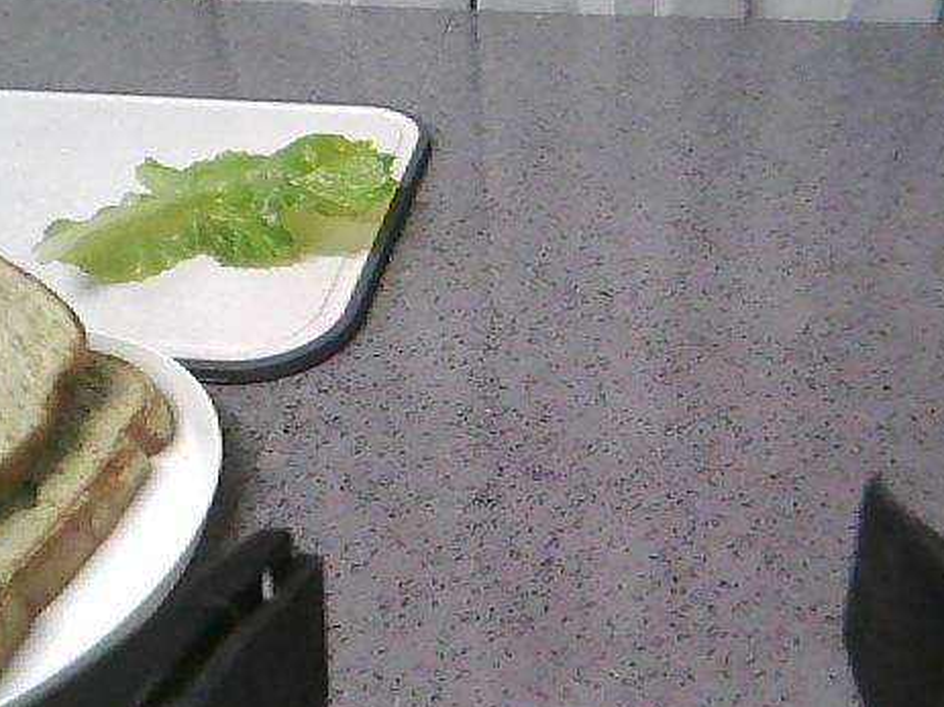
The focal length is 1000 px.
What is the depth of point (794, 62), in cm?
67.7
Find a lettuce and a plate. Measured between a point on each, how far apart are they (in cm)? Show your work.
Lettuce: at (237, 208), depth ≈ 47.0 cm
Plate: at (129, 575), depth ≈ 31.4 cm
Difference across the image ≈ 13.2 cm
Depth difference = 47.0 - 31.4 = 15.6 cm
Distance = sqrt(difference across the image^2 + depth difference^2) = sqrt(13.2^2 + 15.6^2) = 20.4 cm
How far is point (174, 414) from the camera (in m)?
0.366
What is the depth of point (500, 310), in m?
0.445
